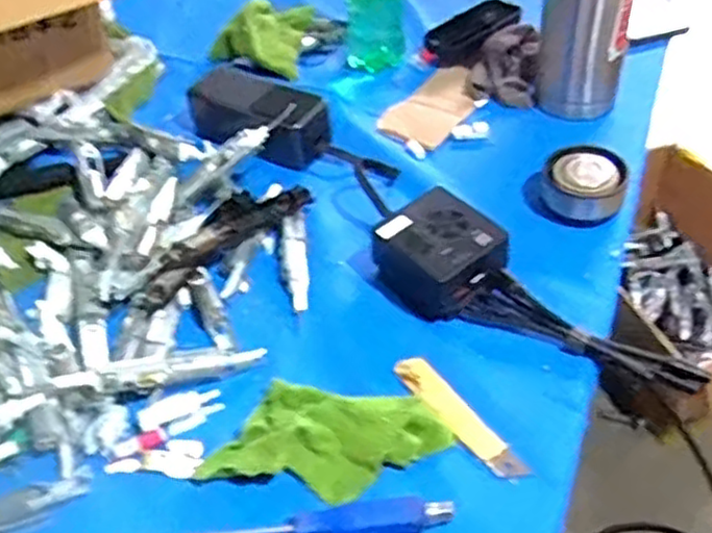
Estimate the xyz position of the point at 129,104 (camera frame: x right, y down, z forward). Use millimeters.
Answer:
(-219, -157, 737)

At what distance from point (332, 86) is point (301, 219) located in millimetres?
210

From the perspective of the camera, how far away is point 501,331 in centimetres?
52.7

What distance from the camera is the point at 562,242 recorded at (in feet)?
1.952

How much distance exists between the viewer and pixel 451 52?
751mm

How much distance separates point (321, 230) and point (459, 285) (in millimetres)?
131

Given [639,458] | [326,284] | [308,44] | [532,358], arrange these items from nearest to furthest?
[532,358]
[326,284]
[308,44]
[639,458]

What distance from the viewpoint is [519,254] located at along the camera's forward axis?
584 millimetres

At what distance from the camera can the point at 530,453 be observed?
1.505ft

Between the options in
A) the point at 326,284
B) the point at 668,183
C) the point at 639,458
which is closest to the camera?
the point at 326,284

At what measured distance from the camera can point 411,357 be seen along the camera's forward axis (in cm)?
51.7

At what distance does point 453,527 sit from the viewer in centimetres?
42.7

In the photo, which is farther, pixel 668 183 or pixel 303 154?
pixel 668 183

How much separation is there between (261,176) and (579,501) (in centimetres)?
75.6

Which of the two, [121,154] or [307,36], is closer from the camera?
[121,154]

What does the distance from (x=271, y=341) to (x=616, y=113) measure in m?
0.385

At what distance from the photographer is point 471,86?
713mm

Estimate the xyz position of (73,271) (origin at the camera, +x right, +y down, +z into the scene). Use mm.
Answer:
(-212, 4, 574)

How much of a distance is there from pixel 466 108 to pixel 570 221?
0.181 meters

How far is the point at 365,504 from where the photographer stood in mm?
442

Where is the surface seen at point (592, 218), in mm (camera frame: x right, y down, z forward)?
(188, -39, 587)

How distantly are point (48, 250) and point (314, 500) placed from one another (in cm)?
30.5

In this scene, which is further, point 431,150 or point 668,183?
point 668,183
